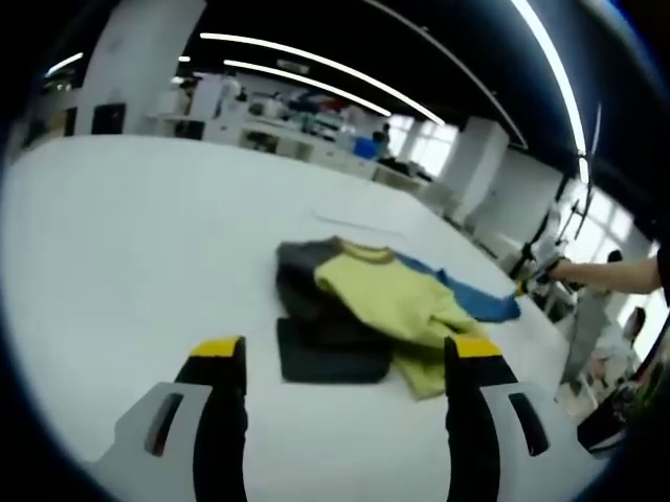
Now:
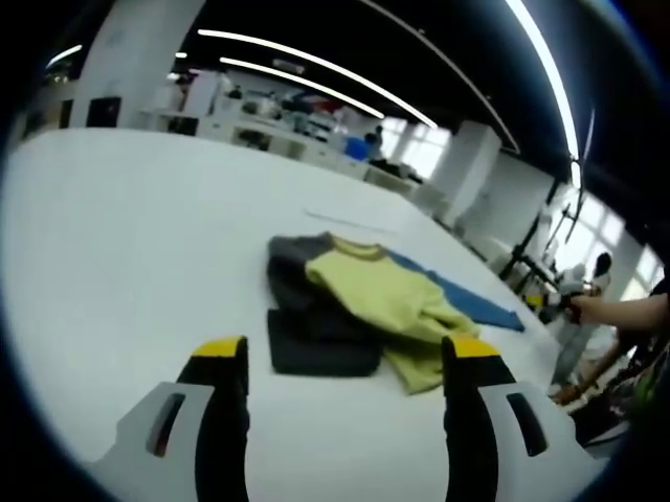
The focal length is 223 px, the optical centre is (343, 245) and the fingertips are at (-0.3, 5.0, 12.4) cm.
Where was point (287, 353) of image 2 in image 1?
[297, 361]
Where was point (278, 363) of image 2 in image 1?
[288, 372]
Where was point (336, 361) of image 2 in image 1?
[345, 368]
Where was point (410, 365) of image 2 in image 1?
[419, 371]
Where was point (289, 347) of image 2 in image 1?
[298, 356]
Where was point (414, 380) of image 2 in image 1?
[422, 385]
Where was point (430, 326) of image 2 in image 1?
[439, 332]
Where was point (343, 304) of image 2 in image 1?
[352, 312]
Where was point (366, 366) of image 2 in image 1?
[375, 373]
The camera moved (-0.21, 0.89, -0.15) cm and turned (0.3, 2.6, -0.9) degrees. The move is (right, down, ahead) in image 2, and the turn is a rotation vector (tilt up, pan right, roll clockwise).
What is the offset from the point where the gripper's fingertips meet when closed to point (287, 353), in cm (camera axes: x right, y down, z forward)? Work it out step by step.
Match in image 1: (297, 361)
Lens distortion: too large to triangulate
Estimated depth ~ 17.2 cm
Right of the camera ~ -4.9 cm
Down from the camera ~ 9.3 cm
From the fingertips = (right, down, depth) - fingertips = (-4.9, 9.3, 17.2) - (-0.3, 5.0, 12.4) = (-4.6, 4.3, 4.8) cm
Between the fingers? no
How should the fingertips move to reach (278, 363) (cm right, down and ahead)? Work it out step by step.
Match in image 1: (288, 372)
Lens distortion: too large to triangulate
Estimated depth ~ 16.2 cm
Right of the camera ~ -5.4 cm
Down from the camera ~ 9.9 cm
From the fingertips = (right, down, depth) - fingertips = (-5.4, 9.9, 16.2) - (-0.3, 5.0, 12.4) = (-5.1, 4.9, 3.8) cm
Between the fingers? no
